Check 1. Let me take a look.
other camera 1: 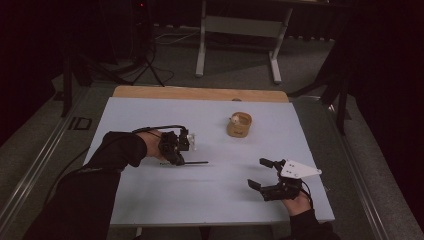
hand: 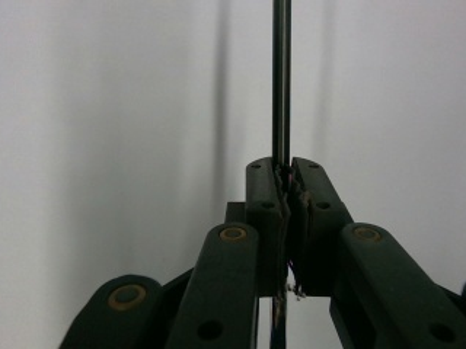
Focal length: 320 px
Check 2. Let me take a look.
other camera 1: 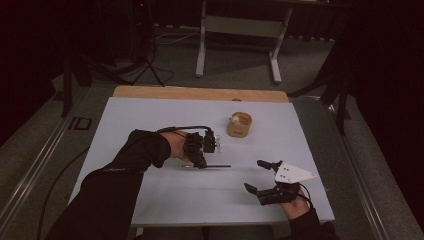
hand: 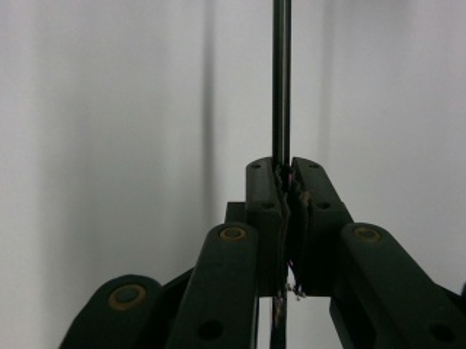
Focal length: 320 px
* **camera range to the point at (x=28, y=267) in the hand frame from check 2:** 20 centimeters
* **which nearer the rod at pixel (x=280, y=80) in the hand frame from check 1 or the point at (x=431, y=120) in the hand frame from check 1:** the rod at pixel (x=280, y=80) in the hand frame from check 1
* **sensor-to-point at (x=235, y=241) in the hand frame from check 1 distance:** 7 centimeters
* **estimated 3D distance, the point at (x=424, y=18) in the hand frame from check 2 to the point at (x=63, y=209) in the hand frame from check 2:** 24 centimeters
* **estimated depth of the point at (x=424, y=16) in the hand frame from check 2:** 18 centimeters
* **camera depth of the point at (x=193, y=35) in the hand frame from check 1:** 17 centimeters
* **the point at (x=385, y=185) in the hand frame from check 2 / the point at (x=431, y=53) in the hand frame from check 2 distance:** 8 centimeters
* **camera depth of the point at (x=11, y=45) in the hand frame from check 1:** 17 centimeters
